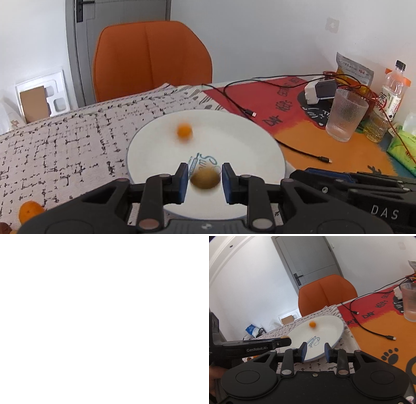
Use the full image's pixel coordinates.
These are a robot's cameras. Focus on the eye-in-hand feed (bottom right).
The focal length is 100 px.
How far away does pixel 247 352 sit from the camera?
0.334ft

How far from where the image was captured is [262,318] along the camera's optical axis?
1.82 metres

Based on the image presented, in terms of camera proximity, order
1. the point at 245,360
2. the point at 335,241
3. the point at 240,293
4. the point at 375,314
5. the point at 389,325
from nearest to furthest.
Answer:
1. the point at 389,325
2. the point at 375,314
3. the point at 245,360
4. the point at 335,241
5. the point at 240,293

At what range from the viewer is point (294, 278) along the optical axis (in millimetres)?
1534

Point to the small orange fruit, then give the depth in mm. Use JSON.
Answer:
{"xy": [312, 324], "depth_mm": 349}

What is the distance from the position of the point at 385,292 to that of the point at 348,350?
433mm

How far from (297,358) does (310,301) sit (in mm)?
682

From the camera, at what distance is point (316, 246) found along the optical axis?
130.7 cm

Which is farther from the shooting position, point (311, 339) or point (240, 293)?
point (240, 293)

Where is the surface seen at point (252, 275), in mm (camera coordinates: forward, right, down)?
(1444, -1236, -896)

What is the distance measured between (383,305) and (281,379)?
16.21 inches

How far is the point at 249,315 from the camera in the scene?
1.77m

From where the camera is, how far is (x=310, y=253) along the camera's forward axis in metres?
1.36

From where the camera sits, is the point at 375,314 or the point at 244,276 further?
the point at 244,276

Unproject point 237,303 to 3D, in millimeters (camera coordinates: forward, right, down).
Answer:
(1633, -1757, -403)

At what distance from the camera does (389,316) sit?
0.813 ft

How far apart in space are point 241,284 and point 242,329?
3.575 ft

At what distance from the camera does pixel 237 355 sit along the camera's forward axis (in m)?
0.09
